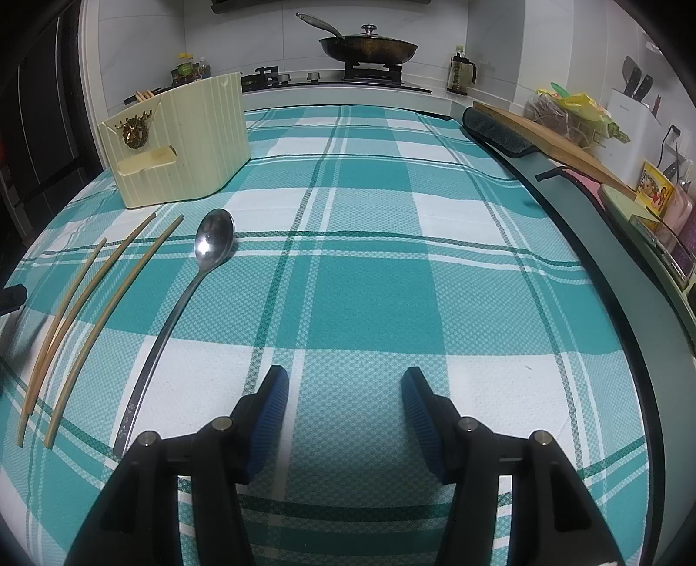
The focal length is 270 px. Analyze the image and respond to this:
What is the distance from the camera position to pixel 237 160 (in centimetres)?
26.5

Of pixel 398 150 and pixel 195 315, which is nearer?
pixel 195 315

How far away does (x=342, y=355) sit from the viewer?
0.427ft

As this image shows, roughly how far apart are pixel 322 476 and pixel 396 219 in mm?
185

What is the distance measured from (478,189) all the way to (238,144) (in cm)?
28.1

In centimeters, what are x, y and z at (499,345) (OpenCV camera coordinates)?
(8.8, 2.5, 13.1)

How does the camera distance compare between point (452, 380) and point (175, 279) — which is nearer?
point (452, 380)

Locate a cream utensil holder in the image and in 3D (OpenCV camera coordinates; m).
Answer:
[182, 144], at (-0.151, -0.148, 0.185)

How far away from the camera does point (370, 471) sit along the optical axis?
0.095m

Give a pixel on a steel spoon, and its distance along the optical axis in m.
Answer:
(213,242), 0.164 m

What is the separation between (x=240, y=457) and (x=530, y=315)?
0.176m

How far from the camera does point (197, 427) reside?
0.103 metres

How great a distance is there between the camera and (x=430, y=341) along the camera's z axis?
0.442ft

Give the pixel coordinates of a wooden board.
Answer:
[553,139]

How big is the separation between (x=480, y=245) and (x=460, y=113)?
482 mm

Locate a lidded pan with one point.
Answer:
(368,45)

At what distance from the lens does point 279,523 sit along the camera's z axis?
79mm

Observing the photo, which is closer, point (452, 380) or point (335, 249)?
point (452, 380)

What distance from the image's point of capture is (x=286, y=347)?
5.23 inches

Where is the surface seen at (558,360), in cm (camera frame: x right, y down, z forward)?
(13.3, 3.6, 12.2)

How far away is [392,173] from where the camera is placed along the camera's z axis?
0.857 feet
